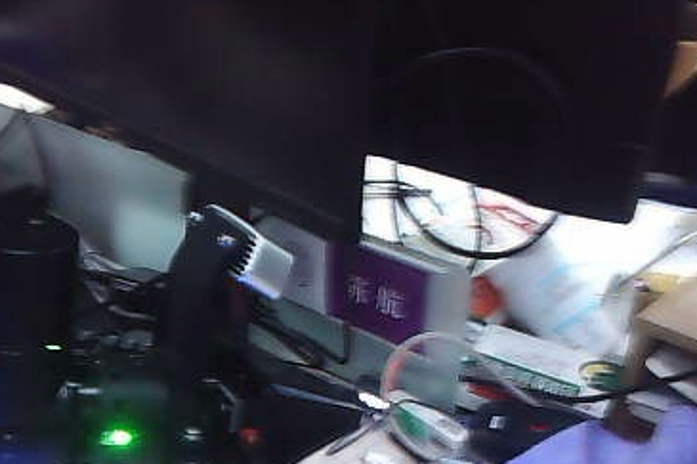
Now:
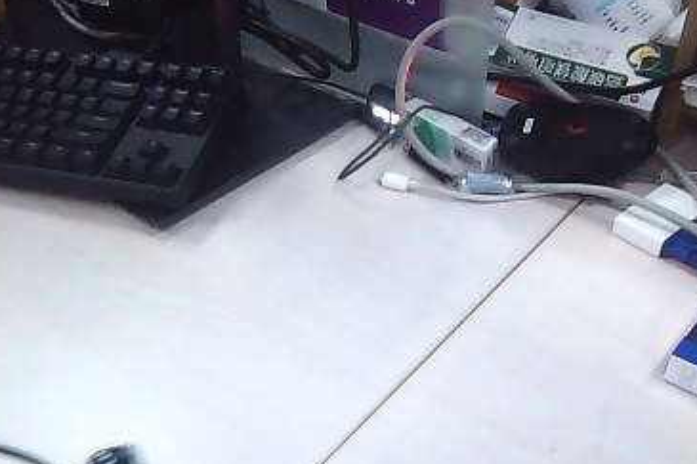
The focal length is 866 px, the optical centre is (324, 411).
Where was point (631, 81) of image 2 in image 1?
[583, 391]
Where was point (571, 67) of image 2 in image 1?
[532, 376]
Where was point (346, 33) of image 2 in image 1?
[340, 333]
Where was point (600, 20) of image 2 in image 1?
[557, 338]
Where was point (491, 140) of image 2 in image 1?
[463, 431]
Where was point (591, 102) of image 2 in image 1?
[549, 406]
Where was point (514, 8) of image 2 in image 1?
[483, 324]
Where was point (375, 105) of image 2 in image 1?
[361, 391]
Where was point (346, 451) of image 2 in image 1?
out of view
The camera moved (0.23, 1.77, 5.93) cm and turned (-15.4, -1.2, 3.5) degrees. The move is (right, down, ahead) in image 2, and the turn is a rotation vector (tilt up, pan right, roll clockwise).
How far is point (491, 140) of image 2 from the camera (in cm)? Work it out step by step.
In image 1: (463, 431)
Lens distortion: small
Corrected for the turn = (463, 431) rotated by (15.4, 1.2, -3.5) degrees = (480, 184)
Parallax in y = 184 - 140 = 44 px
Pixels from centre = 184 - 411 = -227 px
Depth = (focal length × move down - pixels from centre × move ahead) / parallax = (866 × 1.77 - (-227) × 5.93) / 44 = (1532.82 - (-1346.11)) / 44 = 2878.93 / 44 = 65.4 cm
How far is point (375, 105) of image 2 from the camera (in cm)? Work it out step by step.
In image 1: (361, 391)
Lens distortion: small
Corrected for the turn = (361, 391) rotated by (15.4, 1.2, -3.5) degrees = (373, 148)
Parallax in y = 148 - 105 = 43 px
Pixels from centre = 148 - 411 = -263 px
Depth = (focal length × move down - pixels from centre × move ahead) / parallax = (866 × 1.77 - (-263) × 5.93) / 43 = (1532.82 - (-1559.59)) / 43 = 3092.41 / 43 = 71.9 cm
